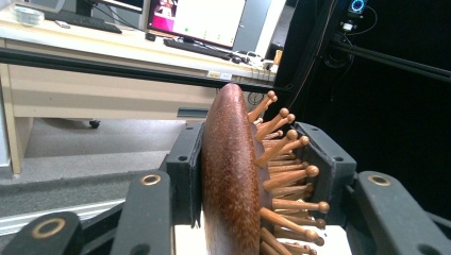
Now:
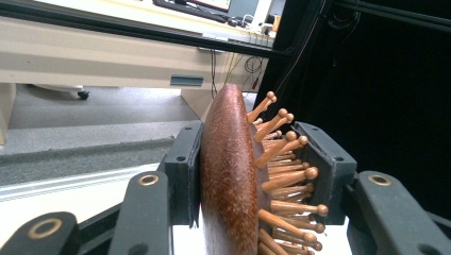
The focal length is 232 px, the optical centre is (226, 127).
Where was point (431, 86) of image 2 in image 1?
[422, 124]
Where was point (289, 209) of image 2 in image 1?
moved
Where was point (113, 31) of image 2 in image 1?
[129, 75]
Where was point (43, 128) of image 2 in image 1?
[56, 156]
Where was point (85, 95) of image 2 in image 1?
[96, 124]
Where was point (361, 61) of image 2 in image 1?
[356, 97]
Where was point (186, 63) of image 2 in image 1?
[193, 96]
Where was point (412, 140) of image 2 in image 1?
[408, 175]
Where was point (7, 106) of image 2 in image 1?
[25, 136]
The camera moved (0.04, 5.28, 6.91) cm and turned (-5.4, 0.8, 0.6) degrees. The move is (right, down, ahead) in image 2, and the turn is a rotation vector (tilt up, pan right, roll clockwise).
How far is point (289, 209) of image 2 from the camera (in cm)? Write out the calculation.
Match in image 1: it moved, so can't triangulate
Depth ≈ 8.4 cm
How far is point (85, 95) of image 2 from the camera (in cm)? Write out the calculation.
Match in image 1: (96, 124)
Lens distortion: small
With the camera's turn undone = (96, 124) rotated by (5.4, -0.8, -0.6) degrees = (91, 103)
Parallax in y = 103 - 95 = 8 px, too small to triangulate
Depth ≈ 160.7 cm
